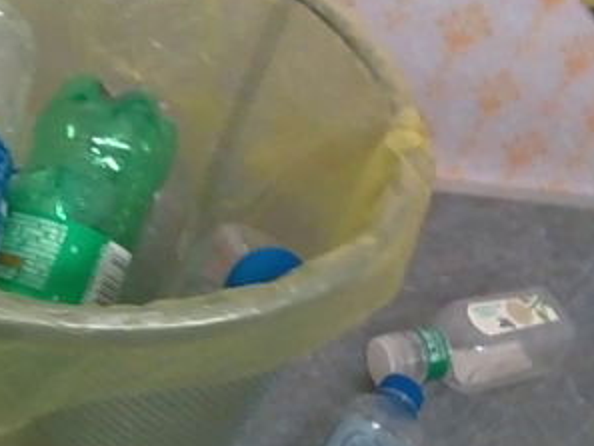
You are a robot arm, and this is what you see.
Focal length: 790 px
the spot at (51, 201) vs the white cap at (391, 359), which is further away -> The white cap at (391, 359).
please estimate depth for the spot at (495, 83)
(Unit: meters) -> About 0.769 meters.
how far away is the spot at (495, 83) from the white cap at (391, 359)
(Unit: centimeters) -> About 33.7 centimeters.
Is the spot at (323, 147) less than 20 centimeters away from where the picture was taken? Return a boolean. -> False
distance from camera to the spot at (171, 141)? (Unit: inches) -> About 14.2 inches.
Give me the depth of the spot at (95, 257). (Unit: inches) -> About 12.7 inches.
